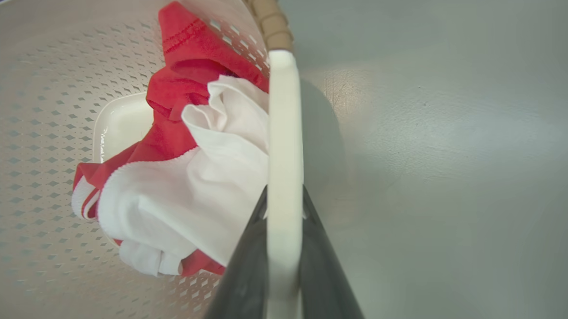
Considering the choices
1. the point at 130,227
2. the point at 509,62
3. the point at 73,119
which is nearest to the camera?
the point at 130,227

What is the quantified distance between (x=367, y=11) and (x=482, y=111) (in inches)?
4.81

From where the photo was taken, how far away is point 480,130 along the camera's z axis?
0.571 feet

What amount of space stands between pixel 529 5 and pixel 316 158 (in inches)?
7.98

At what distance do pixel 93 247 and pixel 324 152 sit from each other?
24.0cm

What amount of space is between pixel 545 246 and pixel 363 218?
13.8 centimetres

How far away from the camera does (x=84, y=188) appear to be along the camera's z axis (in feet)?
0.617

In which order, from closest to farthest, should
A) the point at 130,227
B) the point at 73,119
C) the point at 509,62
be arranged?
1. the point at 130,227
2. the point at 509,62
3. the point at 73,119

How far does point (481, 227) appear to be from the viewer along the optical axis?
17.4 centimetres

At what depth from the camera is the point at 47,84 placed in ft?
0.650

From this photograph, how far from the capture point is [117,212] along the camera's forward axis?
118 millimetres

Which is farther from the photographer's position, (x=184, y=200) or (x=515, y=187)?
(x=515, y=187)

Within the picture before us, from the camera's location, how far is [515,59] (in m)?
0.167

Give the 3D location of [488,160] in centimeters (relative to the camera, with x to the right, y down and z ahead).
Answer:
(15.9, 0.0, 17.3)

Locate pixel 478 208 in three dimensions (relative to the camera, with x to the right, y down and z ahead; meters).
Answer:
(0.153, 0.038, 0.175)

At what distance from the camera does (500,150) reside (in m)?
0.171

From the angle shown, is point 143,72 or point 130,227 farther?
point 143,72

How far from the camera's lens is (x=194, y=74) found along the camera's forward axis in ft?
0.483

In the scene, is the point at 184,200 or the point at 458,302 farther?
the point at 458,302

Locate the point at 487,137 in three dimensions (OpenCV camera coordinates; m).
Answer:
(0.158, -0.017, 0.173)

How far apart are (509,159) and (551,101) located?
5.3 centimetres

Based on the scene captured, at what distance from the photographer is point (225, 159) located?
12.3cm
